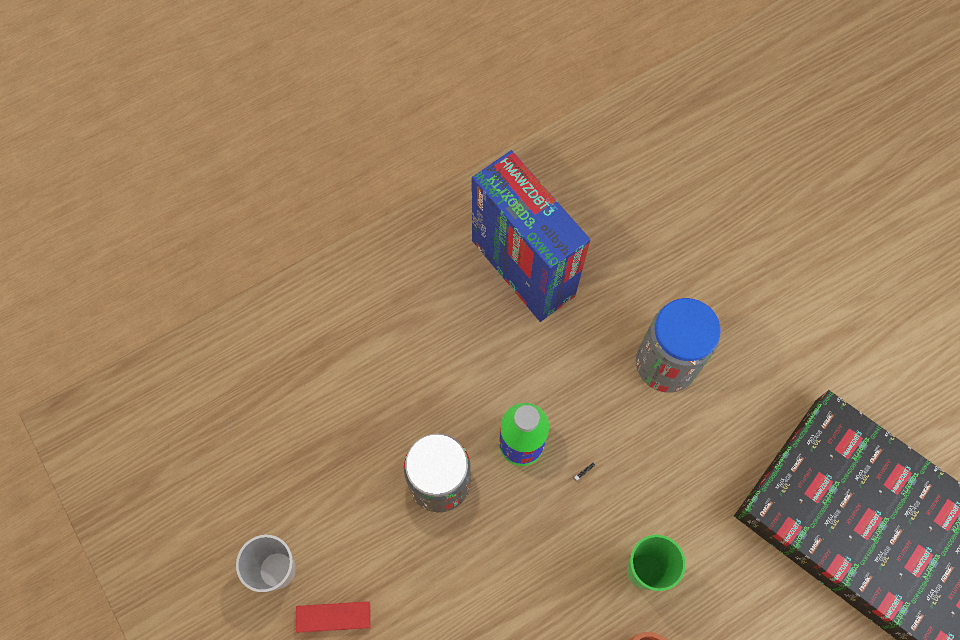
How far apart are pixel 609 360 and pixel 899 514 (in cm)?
41.5

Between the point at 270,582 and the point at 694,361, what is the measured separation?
1.985 ft

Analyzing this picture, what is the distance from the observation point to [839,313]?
138.9 cm

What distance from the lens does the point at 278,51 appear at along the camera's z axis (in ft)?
8.42

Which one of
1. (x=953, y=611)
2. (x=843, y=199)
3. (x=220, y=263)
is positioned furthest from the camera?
(x=220, y=263)

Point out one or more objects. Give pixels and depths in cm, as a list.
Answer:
- block (333,617): 123.0 cm

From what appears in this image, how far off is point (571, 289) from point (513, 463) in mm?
249

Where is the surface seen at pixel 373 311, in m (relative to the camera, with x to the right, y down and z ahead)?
(-0.150, -0.012, 1.386)

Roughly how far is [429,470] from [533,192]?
36.7 cm

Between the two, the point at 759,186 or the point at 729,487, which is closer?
the point at 729,487

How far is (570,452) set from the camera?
4.328 ft

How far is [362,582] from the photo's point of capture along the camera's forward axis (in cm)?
126.0

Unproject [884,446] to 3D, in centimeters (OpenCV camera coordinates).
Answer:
(52.1, 16.3, 126.8)

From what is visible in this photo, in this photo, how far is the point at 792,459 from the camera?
1.26 meters

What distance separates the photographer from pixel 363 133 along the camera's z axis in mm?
2484

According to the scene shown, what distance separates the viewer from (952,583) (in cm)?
121.0

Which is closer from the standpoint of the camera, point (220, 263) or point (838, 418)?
point (838, 418)

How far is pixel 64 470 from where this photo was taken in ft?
4.29
